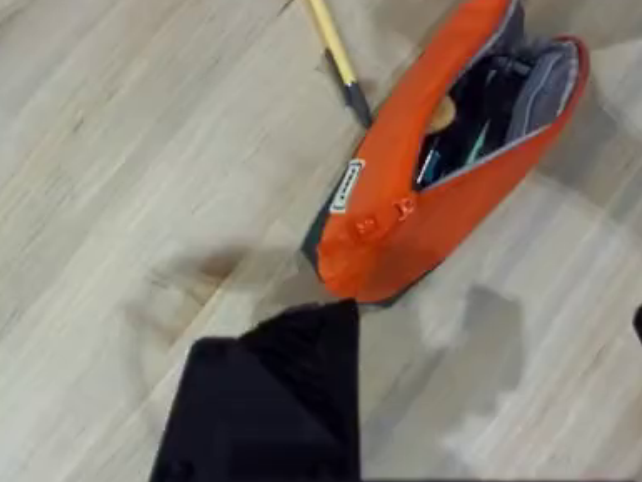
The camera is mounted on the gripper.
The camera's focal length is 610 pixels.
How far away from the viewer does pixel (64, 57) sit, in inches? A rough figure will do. 17 in
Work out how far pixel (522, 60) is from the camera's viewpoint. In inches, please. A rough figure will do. 16 in
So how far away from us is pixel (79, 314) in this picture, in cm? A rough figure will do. 42 cm
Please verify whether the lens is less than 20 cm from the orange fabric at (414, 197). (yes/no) No
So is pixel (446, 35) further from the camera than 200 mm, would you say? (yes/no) Yes
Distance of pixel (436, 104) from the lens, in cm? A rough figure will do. 36 cm
